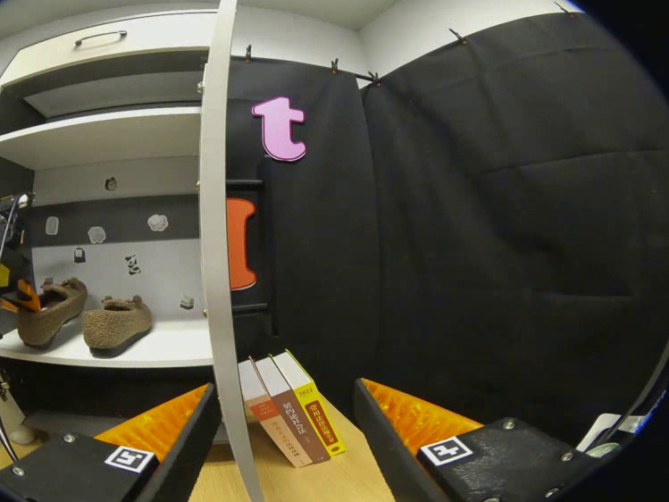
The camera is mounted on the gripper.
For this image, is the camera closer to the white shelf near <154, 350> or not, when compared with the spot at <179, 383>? Yes
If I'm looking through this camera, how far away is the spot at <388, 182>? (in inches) 42.0 inches
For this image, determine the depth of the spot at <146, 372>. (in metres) 0.551 metres
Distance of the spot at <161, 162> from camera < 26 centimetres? No
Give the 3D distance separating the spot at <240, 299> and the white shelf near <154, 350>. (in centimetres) 38.5 centimetres
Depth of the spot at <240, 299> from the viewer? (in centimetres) 77.5 centimetres
